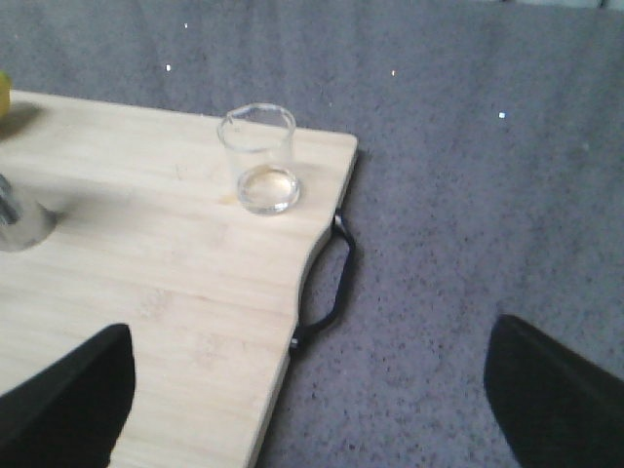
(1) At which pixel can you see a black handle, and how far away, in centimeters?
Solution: (330, 278), 30.9 cm
